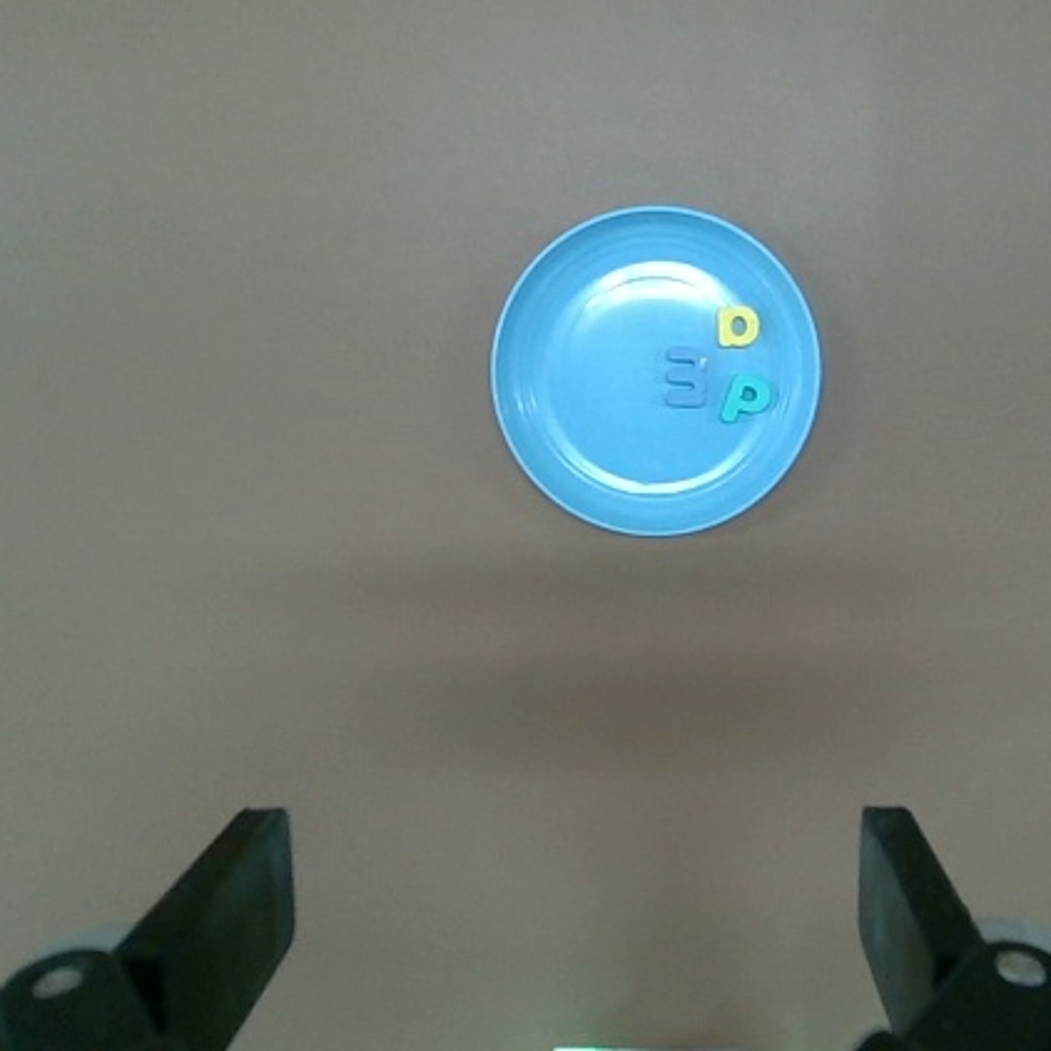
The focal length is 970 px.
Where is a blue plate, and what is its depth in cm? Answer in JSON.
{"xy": [658, 352], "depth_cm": 59.3}
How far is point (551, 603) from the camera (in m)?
0.622
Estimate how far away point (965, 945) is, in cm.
11.4
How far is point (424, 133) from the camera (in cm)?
58.1
